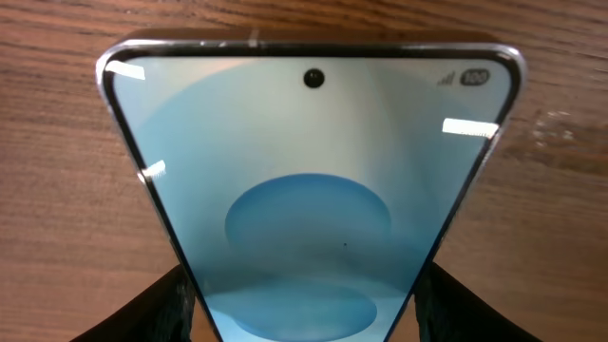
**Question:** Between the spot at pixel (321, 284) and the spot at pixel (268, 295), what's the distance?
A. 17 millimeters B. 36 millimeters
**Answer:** A

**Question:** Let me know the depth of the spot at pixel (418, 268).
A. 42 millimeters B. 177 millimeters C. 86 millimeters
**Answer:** C

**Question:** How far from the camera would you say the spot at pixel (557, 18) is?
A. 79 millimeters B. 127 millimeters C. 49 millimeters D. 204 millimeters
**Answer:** A

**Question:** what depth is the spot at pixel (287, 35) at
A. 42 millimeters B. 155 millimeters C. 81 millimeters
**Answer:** C

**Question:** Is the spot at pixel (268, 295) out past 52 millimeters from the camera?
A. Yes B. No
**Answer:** A

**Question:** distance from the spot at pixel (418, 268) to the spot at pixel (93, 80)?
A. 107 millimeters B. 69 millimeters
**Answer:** A

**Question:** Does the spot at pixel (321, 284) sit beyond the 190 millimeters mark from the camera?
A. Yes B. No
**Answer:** B

